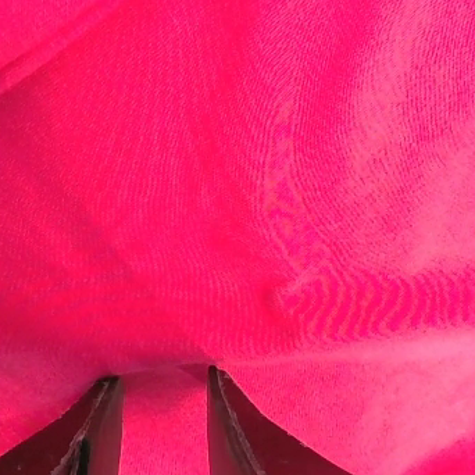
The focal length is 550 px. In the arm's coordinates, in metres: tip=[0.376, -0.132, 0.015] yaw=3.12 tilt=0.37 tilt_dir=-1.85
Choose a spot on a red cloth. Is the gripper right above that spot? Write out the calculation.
Red cloth: at (0, 195)
Going straight down, the gripper lands at: (160, 378)
Gap right in the picture: about -0.034 m
Gap up in the picture: about 0.055 m
Picture right, in the arm's axes = (cos(yaw), sin(yaw)) = (cos(3.12), sin(3.12)) = (-1.000, 0.022)
Picture up, in the arm's axes = (-sin(yaw), cos(yaw)) = (-0.022, -1.000)
Move = gap right * picture right + gap up * picture up = -0.034 * (-1.000, 0.022) + 0.055 * (-0.022, -1.000) = (0.033, -0.056) m
Goal = tip + move = (0.376, -0.132) + (0.033, -0.056) = (0.409, -0.188) m
Length of the move = sqrt(0.033^2 + (-0.056)^2) = 0.065 m
Lined up (within 0.02 m)? 0.065 >= 0.02, so no
